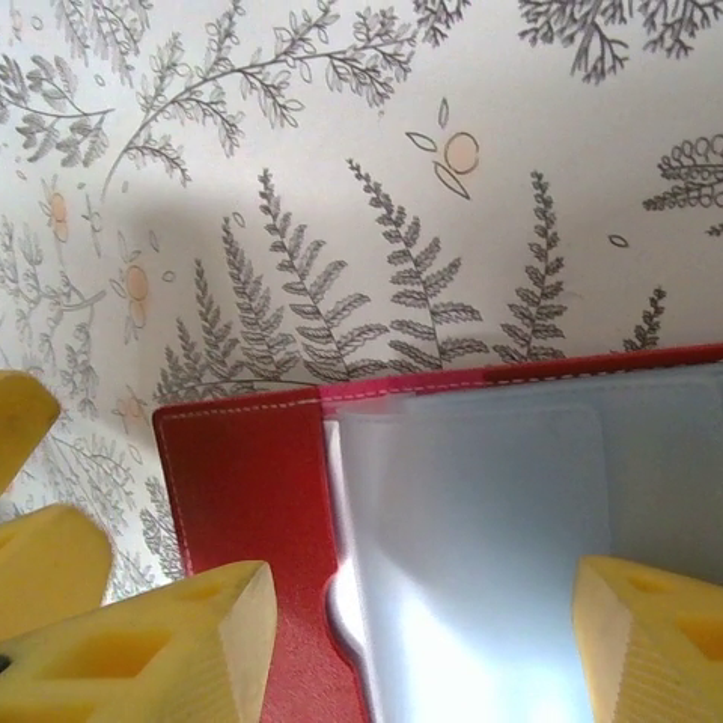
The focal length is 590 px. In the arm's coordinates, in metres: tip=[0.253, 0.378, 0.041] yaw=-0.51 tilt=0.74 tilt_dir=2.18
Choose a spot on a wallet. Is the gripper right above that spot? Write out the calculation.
Wallet: pixel (424, 511)
Going straight down, the gripper lands at: (501, 534)
Offset right in the image ~ -0.018 m
Offset up in the image ~ 0.001 m
Image right, in the arm's axes = (cos(yaw), sin(yaw)) = (cos(-0.51), sin(-0.51)) = (0.873, -0.488)
Image up, in the arm's axes = (-sin(yaw), cos(yaw)) = (0.488, 0.873)
Move = offset right * image right + offset up * image up = -0.018 * (0.873, -0.488) + 0.001 * (0.488, 0.873) = (-0.015, 0.010) m
Goal = tip + move = (0.253, 0.378) + (-0.015, 0.010) = (0.238, 0.388) m
Length of the move = sqrt((-0.015)**2 + 0.010**2) = 0.018 m
Lined up (within 0.02 m)? 0.018 < 0.02, so yes
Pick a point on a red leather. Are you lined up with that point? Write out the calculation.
Red leather: pixel (243, 460)
Going straight down, the gripper lands at: (501, 534)
Offset right in the image ~ -0.076 m
Offset up in the image ~ 0.002 m
Image right, in the arm's axes = (cos(yaw), sin(yaw)) = (cos(-0.51), sin(-0.51)) = (0.873, -0.488)
Image up, in the arm's axes = (-sin(yaw), cos(yaw)) = (0.488, 0.873)
Move = offset right * image right + offset up * image up = -0.076 * (0.873, -0.488) + 0.002 * (0.488, 0.873) = (-0.065, 0.039) m
Goal = tip + move = (0.253, 0.378) + (-0.065, 0.039) = (0.188, 0.417) m
Length of the move = sqrt((-0.065)**2 + 0.039**2) = 0.076 m
Lined up (within 0.02 m)? 0.076 >= 0.02, so no
